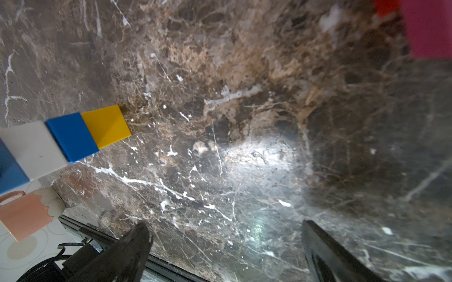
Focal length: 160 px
remaining stroke from the gripper tips to the blue lego brick seen at (68, 128)	43 millimeters
the blue lego brick seen at (68, 128) offset from gripper (L/R)	116 millimeters to the left
wrist-cam vertical offset from the gripper's centerline to the blue lego brick seen at (68, 128)	43 millimeters up
